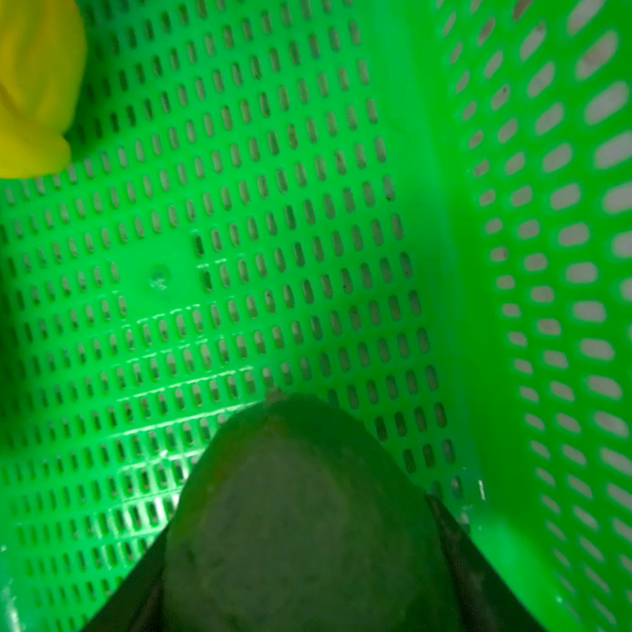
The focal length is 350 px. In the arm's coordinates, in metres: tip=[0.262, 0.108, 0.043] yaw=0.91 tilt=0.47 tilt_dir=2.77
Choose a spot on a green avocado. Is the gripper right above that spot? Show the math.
Green avocado: pixel (266, 543)
Where the gripper would land: (327, 473)
Offset right in the image ≈ -0.004 m
Offset up in the image ≈ 0.013 m (measured in the arm's xy plane; from this camera angle, the point appears below the landing spot)
Image right, in the arm's axes = (cos(yaw), sin(yaw)) = (cos(0.91), sin(0.91)) = (0.614, 0.790)
Image up, in the arm's axes = (-sin(yaw), cos(yaw)) = (-0.790, 0.614)
Move = offset right × image right + offset up × image up = -0.004 × (0.614, 0.790) + 0.013 × (-0.790, 0.614) = (-0.013, 0.005) m
Target = tip + move = (0.262, 0.108) + (-0.013, 0.005) = (0.249, 0.113) m
Length of the move = √((-0.013)² + 0.005²) = 0.014 m
Lined up (within 0.02 m)? 0.014 < 0.02, so yes
